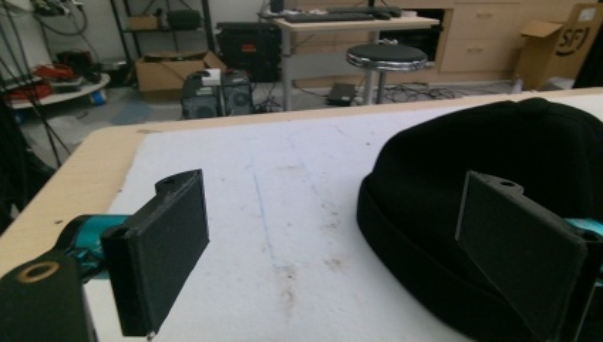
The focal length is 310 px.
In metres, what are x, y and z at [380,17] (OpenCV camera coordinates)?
(0.404, -0.785, 1.579)

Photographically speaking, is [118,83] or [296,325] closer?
[296,325]

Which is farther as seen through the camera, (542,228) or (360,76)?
(360,76)

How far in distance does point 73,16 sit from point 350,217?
3.33 meters

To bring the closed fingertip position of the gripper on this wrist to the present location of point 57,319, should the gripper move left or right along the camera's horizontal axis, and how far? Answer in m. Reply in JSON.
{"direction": "left", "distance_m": 0.048}

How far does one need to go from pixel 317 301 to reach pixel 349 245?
0.179 feet

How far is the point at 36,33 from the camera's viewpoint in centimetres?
235.2

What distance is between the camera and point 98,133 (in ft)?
1.50

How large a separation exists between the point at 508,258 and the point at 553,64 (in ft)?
10.74

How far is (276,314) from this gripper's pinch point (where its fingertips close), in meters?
0.11

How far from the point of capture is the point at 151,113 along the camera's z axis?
7.426 feet

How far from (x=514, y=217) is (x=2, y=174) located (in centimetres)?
120.3

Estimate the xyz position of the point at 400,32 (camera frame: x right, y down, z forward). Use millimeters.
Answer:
(854, -1202, 2665)

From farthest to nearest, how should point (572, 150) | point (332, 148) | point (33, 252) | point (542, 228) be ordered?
point (332, 148), point (33, 252), point (572, 150), point (542, 228)

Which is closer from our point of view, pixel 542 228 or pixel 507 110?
pixel 542 228

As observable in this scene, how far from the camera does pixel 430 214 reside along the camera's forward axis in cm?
19.6

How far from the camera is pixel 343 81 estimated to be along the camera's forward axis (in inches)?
110.05

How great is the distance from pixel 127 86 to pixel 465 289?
10.485 ft

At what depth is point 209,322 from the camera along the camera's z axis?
0.18 metres

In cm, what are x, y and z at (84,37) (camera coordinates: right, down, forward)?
(-192.1, -117.6, 270.7)

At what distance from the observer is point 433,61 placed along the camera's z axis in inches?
111.33

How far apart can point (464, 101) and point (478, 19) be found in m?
2.75

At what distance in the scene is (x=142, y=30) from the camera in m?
2.66

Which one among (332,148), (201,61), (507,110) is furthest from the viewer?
(201,61)

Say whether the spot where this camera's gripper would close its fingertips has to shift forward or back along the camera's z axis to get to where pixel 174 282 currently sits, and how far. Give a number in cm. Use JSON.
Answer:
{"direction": "back", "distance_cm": 3.7}

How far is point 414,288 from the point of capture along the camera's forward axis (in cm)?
19.4

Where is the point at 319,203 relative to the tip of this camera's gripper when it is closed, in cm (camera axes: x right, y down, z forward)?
(0.6, 2.2, 17.0)
